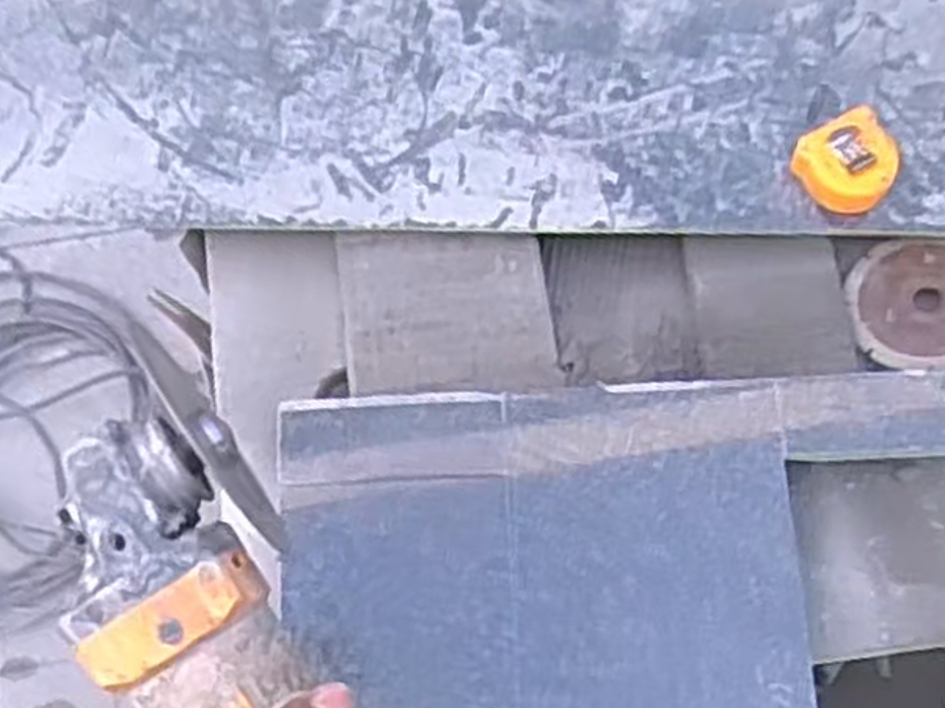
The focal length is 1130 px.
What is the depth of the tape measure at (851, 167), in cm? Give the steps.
Edges: (806, 194), (891, 132)
True size ~ 6.7 cm
Apparent size = sqrt((891 - 806)**2 + (194 - 132)**2) = 105 px
Distance from the camera = focal length * true size / apparent size = 1130 * 6.7 / 105 = 72.1 cm
